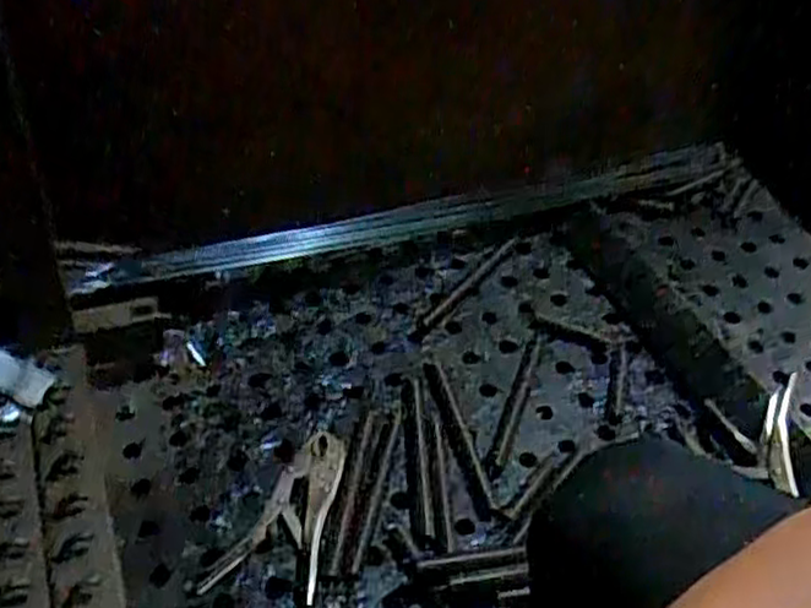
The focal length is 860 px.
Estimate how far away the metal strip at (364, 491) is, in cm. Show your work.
Endpoints: (382, 413), (339, 576)
True size ≈ 18.2 cm
Size in pixels = √((382 − 339)² + (576 − 413)²) = 169 px
Distance = focal length × true size ÷ size in pixels = 860 × 18.2 ÷ 169 = 92.6 cm
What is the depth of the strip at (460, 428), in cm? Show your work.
Endpoints: (430, 361), (488, 512)
True size ≈ 18.6 cm
Size in pixels = √((488 − 430)² + (512 − 361)²) = 162 px
Distance = focal length × true size ÷ size in pixels = 860 × 18.6 ÷ 162 = 98.7 cm
